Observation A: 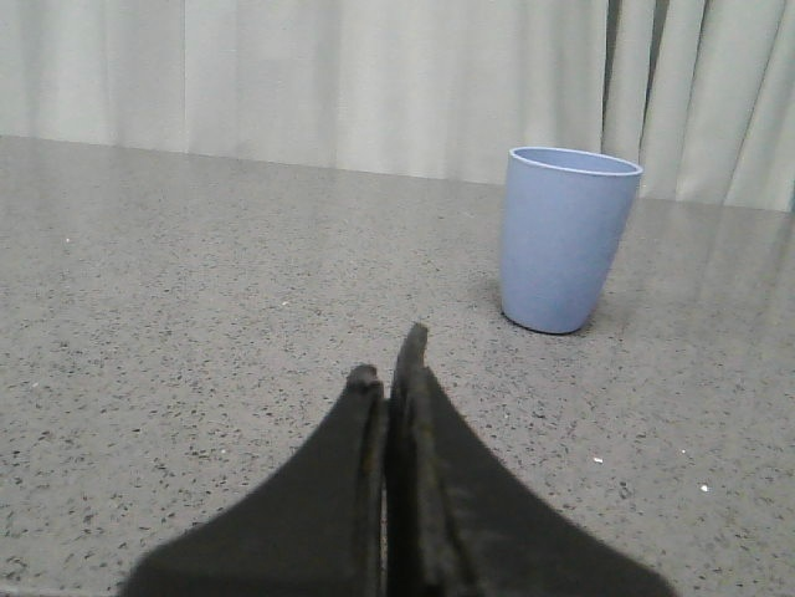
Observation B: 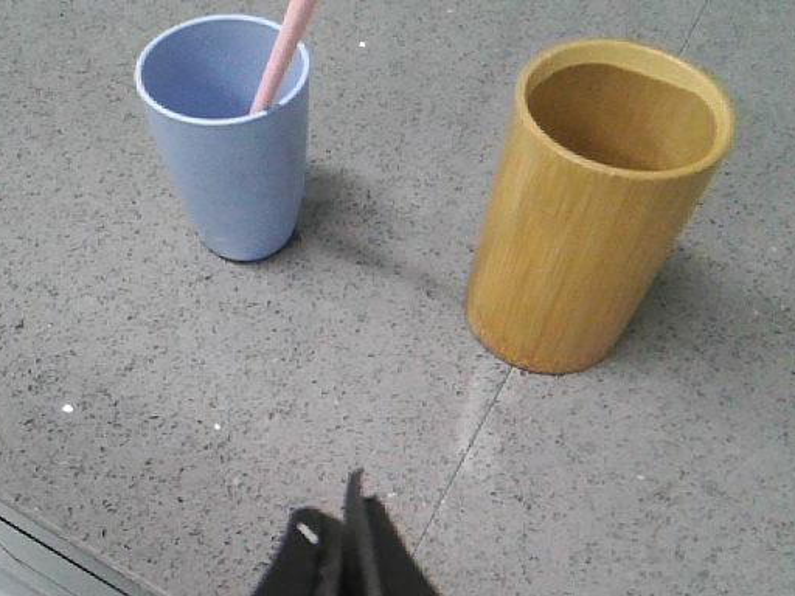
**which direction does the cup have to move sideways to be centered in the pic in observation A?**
Left

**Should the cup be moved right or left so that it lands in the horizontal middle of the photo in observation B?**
Right

